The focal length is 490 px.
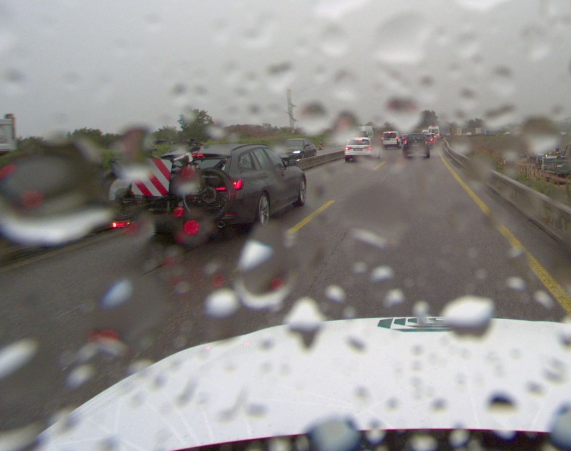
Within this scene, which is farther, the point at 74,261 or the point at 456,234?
the point at 456,234

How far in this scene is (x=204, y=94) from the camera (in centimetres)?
651

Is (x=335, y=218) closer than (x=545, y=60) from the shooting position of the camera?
No

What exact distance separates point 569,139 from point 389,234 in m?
3.14

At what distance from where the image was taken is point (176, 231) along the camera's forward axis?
652cm

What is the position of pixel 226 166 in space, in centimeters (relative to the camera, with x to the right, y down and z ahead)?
(-71, -78, 677)

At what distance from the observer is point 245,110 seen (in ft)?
21.9

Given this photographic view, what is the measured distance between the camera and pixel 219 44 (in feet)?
20.8

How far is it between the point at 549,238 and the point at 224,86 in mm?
5061

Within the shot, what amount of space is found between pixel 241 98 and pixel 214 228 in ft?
5.54

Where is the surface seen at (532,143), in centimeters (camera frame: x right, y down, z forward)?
(372, -115, 670)

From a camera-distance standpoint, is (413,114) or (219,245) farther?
(413,114)

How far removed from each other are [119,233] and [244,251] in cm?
148

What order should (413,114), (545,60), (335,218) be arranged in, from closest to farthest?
1. (545,60)
2. (335,218)
3. (413,114)

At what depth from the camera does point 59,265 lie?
6538 mm

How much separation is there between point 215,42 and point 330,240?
3098mm

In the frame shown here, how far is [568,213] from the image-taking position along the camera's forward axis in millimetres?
6602

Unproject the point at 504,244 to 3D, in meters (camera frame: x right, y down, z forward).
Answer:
(3.19, 0.33, 6.78)

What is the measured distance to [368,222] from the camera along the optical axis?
8578mm

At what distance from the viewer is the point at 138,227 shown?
21.7 feet

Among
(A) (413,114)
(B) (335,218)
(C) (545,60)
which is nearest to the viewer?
(C) (545,60)

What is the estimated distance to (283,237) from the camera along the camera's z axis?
770 cm

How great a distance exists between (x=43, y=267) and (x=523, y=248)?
6164 millimetres
